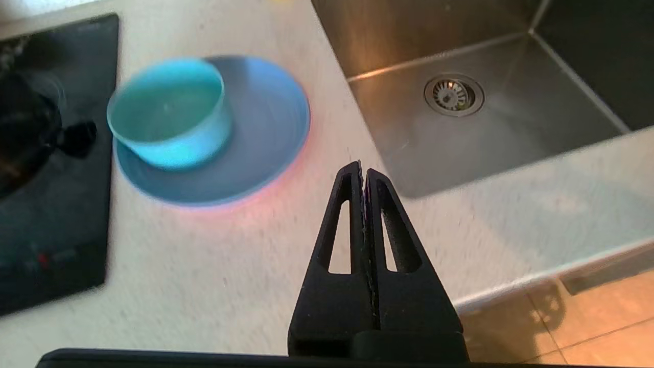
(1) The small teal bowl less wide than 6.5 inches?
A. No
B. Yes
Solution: B
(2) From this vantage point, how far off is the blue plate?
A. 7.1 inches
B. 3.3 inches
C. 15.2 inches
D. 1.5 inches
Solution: C
